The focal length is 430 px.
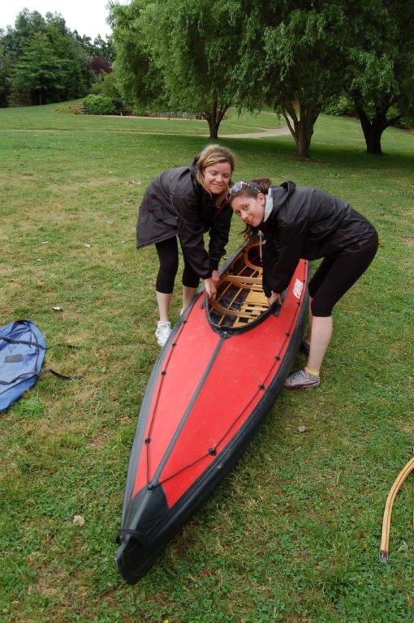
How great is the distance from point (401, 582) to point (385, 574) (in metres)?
0.08

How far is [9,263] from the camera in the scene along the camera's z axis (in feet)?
18.1

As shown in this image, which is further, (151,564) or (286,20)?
(286,20)

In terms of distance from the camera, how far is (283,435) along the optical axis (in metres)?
3.17

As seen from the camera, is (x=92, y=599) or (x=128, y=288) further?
(x=128, y=288)

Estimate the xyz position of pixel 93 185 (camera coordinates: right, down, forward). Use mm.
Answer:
(-2500, -2787, 9406)

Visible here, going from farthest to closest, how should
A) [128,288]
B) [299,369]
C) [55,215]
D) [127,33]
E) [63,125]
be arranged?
[63,125] > [127,33] > [55,215] > [128,288] > [299,369]

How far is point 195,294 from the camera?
3.89 m

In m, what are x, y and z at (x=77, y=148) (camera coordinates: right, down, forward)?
(-4.31, -5.45, 14.19)

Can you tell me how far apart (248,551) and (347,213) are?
232 centimetres

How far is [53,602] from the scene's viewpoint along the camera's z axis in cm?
212

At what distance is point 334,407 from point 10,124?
2411 centimetres

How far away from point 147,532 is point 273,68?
12.5 m

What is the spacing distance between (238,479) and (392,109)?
1138 inches

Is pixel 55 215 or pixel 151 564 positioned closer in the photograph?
pixel 151 564

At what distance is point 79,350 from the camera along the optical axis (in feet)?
13.1

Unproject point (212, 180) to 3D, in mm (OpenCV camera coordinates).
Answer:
(38, -940, 3055)

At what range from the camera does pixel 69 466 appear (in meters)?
2.85

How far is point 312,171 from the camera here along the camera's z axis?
13.2 meters

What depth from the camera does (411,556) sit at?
7.88 ft

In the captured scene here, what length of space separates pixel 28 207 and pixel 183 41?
8041 millimetres

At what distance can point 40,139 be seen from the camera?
15641 mm

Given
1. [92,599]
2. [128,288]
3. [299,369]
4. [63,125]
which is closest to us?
[92,599]
